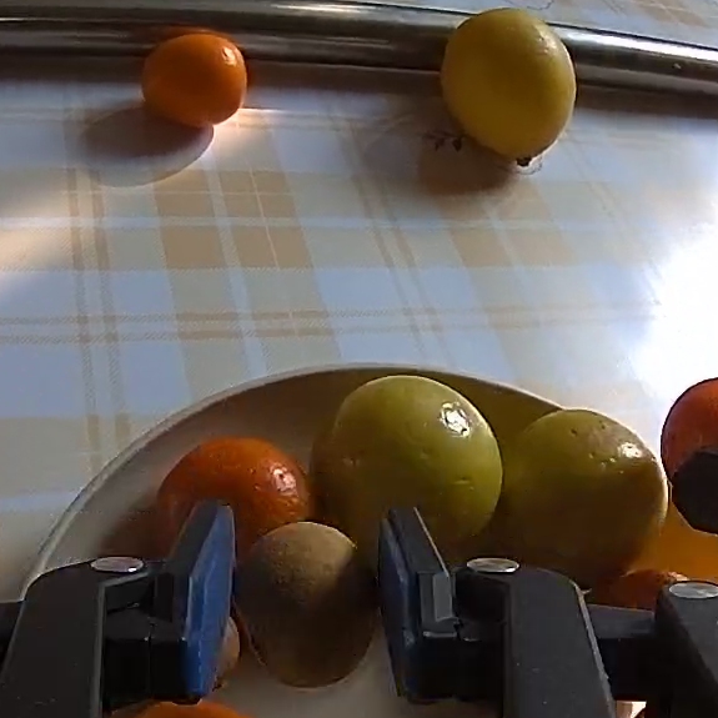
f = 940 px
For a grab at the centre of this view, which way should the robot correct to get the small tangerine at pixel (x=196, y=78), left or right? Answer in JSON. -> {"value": "left"}
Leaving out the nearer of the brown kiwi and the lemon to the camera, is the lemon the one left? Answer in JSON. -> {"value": "yes"}
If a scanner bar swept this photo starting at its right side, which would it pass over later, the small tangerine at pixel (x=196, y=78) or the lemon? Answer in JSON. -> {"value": "the small tangerine"}
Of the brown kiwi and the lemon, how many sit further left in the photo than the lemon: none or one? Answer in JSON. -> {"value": "one"}
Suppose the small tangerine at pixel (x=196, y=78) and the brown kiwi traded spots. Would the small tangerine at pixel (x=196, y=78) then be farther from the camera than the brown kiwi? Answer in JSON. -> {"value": "no"}
